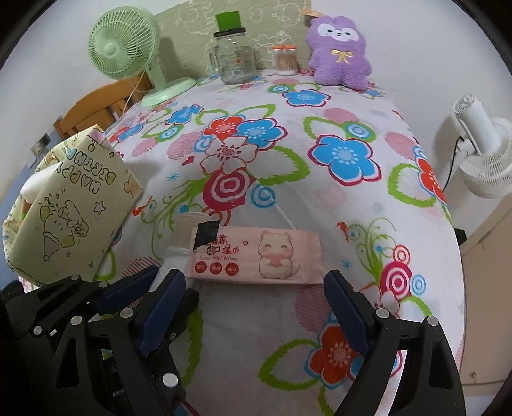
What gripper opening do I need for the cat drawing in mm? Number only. 22
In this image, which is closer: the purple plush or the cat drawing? cat drawing
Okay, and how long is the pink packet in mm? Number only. 90
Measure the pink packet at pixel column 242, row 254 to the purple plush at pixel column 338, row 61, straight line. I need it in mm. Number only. 402
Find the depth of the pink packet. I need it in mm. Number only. 127
